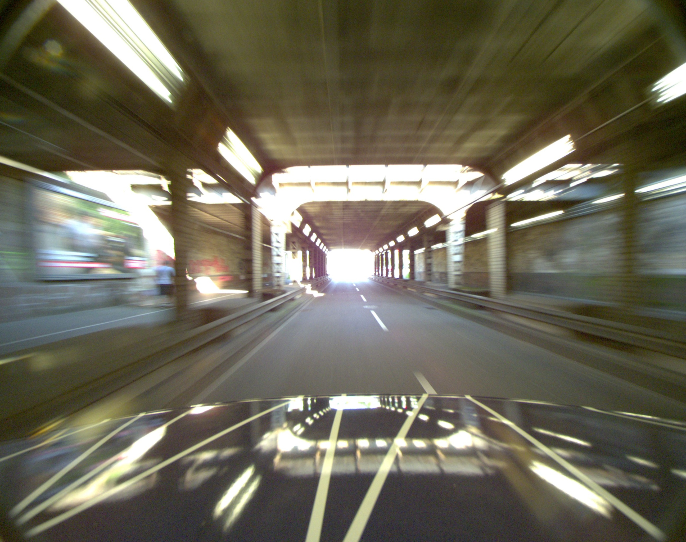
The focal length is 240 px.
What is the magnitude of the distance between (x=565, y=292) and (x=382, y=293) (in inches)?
366

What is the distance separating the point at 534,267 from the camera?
551 inches

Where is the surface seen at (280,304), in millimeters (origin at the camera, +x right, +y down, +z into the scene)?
(-2329, 1121, 8802)

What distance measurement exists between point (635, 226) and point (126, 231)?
14.8 meters

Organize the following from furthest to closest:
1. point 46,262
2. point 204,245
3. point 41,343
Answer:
1. point 204,245
2. point 46,262
3. point 41,343

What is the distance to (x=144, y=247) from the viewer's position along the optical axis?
10.6 m

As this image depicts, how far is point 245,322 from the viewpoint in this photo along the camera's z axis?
5.63 m

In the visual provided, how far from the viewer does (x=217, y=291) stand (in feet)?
54.9

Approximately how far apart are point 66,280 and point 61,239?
1291 millimetres

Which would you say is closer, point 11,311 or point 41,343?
point 41,343

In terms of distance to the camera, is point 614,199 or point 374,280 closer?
point 614,199

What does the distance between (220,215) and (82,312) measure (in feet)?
22.3

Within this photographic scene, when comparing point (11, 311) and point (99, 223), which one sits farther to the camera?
point (99, 223)

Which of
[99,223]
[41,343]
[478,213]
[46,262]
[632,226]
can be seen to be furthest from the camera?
[478,213]

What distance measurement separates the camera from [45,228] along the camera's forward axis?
714 centimetres

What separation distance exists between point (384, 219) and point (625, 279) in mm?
11785

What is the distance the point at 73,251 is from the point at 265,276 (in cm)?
1897

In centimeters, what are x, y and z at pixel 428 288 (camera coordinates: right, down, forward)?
(439, 78, 1258)

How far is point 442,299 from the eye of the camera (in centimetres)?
1076

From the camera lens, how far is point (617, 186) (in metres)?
4.10

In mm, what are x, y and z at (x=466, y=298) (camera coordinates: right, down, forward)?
(4426, 889, 8733)

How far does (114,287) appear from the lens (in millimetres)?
9249

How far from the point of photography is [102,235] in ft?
28.9
